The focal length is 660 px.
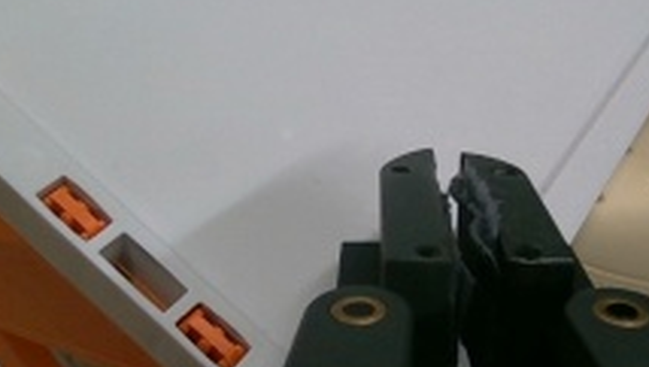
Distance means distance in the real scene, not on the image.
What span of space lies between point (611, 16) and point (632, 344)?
125 mm

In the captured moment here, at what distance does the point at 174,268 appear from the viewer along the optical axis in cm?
9.4

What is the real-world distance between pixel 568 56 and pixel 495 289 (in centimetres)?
9.4

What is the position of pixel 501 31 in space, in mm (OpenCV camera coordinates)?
(41, -35, 148)

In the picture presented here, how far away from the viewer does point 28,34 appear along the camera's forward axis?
0.110m

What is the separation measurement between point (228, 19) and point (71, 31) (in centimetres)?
2.7

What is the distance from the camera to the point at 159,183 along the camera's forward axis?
104 millimetres

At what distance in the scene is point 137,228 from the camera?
9.5cm

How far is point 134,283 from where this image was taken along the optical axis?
0.096m

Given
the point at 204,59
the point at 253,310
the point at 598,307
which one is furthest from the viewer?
the point at 204,59

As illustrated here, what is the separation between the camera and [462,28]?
14.4cm

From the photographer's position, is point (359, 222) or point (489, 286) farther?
point (359, 222)

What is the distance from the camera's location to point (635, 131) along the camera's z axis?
0.140 m

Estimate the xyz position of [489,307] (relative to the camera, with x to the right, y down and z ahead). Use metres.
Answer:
(0.020, 0.015, 0.078)

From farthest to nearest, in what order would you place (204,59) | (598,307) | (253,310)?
1. (204,59)
2. (253,310)
3. (598,307)

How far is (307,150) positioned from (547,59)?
0.067 metres

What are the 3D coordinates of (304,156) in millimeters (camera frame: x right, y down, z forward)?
(-3, -5, 115)

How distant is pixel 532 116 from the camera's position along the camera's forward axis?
137mm

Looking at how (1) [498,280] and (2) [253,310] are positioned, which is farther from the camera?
(2) [253,310]

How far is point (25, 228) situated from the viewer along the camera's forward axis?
9.9cm

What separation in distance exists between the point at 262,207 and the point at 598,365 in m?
0.061

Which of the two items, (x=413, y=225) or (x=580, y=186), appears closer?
(x=413, y=225)
